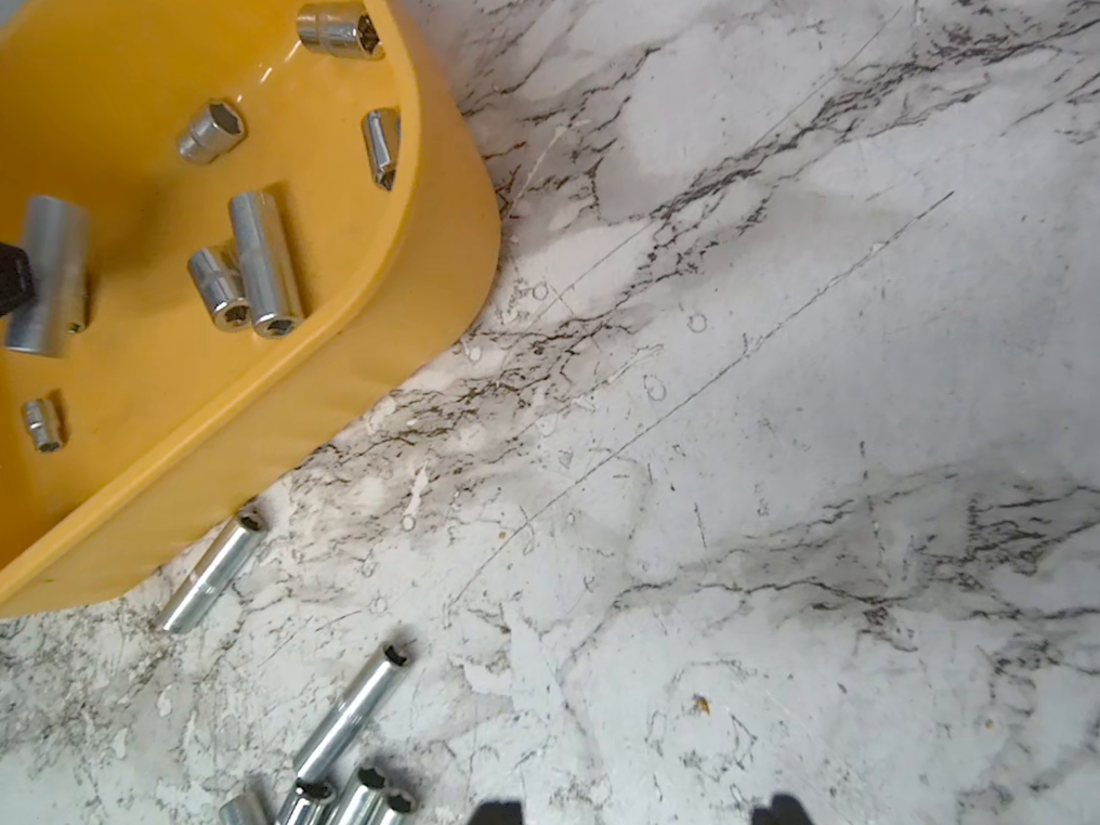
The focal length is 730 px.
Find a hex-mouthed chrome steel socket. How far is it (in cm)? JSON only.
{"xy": [218, 283], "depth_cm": 25.9}
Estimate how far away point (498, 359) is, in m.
0.24
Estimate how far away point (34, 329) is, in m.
0.28
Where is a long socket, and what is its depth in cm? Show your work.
Position in the image: (348, 716)
Edges: (300, 781), (398, 645)
Apparent size = sqrt((398 - 300)^2 + (781 - 645)^2) = 168 px
Actual size: about 5.0 cm
Distance from the camera = focal length * actual size / apparent size = 730 * 5.0 / 168 = 21.7 cm
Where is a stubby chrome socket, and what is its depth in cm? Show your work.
Position in the image: (44, 324)
Edges: (40, 355), (68, 202)
Apparent size = sqrt((68 - 40)^2 + (355 - 202)^2) = 156 px
Actual size: about 5.6 cm
Distance from the camera = focal length * actual size / apparent size = 730 * 5.6 / 156 = 26.2 cm
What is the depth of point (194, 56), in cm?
26.6
